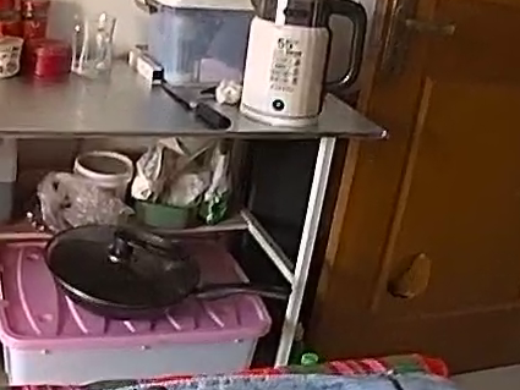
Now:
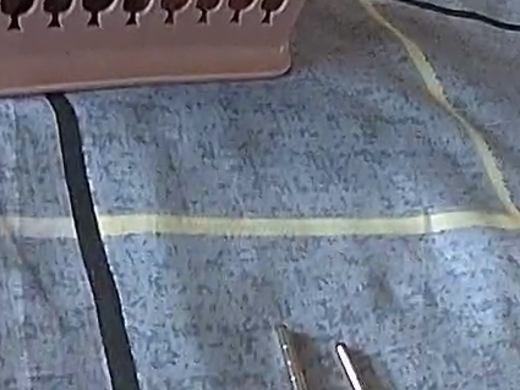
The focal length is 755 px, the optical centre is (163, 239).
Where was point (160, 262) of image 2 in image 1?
out of view
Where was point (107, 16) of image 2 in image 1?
out of view
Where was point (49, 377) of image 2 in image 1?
out of view
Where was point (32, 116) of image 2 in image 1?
out of view
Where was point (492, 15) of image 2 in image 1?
out of view
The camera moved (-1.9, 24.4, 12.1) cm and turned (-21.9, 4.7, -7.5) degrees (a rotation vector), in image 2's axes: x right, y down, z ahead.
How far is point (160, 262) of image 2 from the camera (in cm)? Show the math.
Same point in image 1: out of view, so can't triangulate
Depth ≈ 21.2 cm
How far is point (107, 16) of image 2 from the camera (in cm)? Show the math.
Same point in image 1: out of view, so can't triangulate
Depth ≈ 24.5 cm
